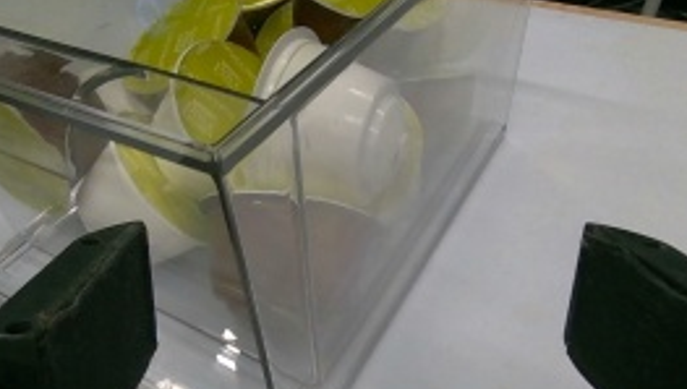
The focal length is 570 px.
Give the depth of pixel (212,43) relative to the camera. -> Looks like 18.6 centimeters.
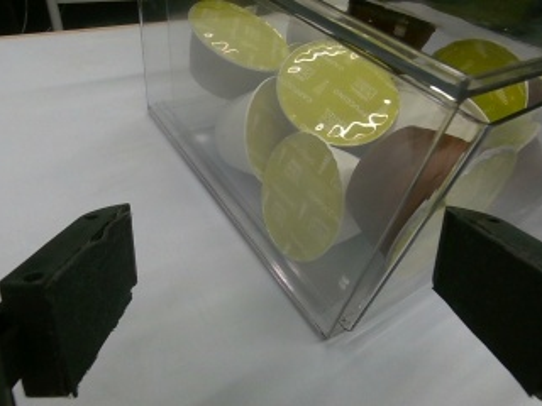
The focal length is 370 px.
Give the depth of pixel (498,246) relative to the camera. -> Looks like 7.6 centimeters.
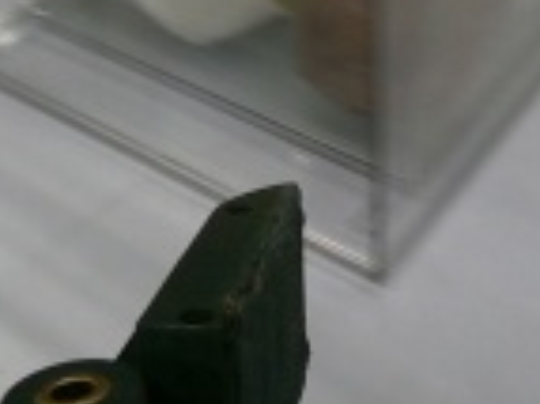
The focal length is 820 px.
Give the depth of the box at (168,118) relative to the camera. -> Looks like 23.6 centimeters.
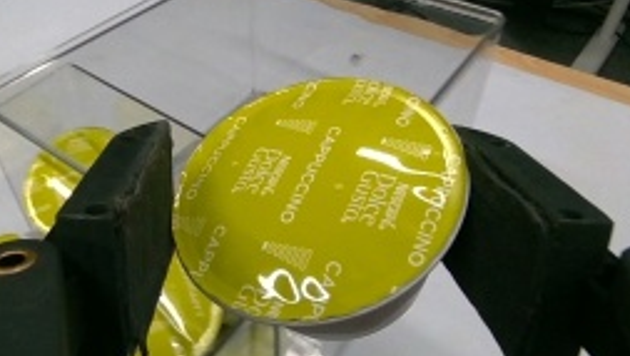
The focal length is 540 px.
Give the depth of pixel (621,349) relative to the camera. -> Looks like 7.1 centimeters.
